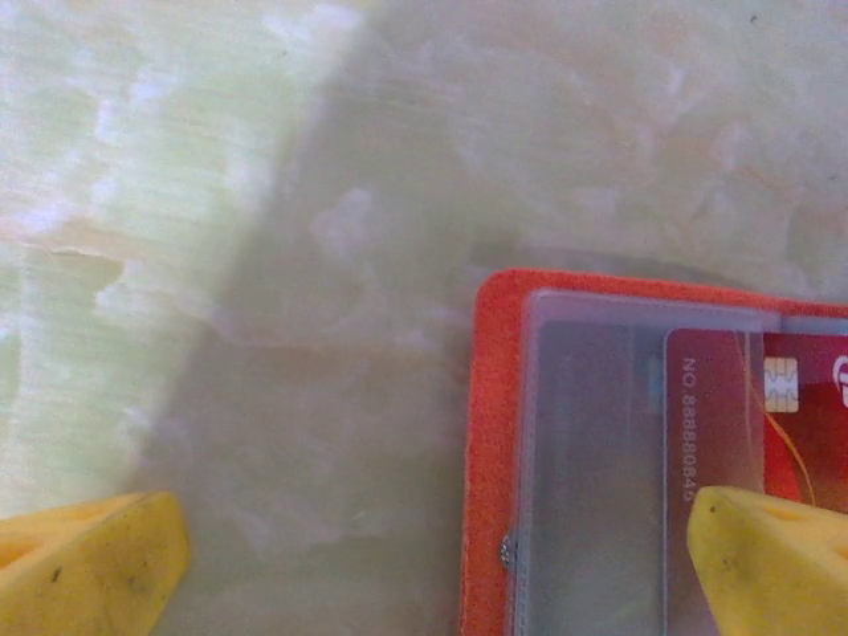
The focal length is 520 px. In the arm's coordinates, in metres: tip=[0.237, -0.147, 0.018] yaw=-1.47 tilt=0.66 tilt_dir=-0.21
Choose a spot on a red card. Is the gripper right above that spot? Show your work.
Red card: at (808, 418)
Spot straight below the gripper: (421, 472)
Error right in the picture ≈ 0.078 m
Error up in the picture ≈ 0.011 m
Picture right, in the arm's axes = (cos(yaw), sin(yaw)) = (cos(-1.47), sin(-1.47)) = (0.101, -0.995)
Picture up, in the arm's axes = (-sin(yaw), cos(yaw)) = (0.995, 0.101)
Move = error right * picture right + error up * picture up = 0.078 * (0.101, -0.995) + 0.011 * (0.995, 0.101) = (0.019, -0.076) m
Target = tip + move = (0.237, -0.147) + (0.019, -0.076) = (0.256, -0.223) m
Length of the move = sqrt(0.019^2 + (-0.076)^2) = 0.078 m
Lined up (within 0.02 m)? 0.078 >= 0.02, so no
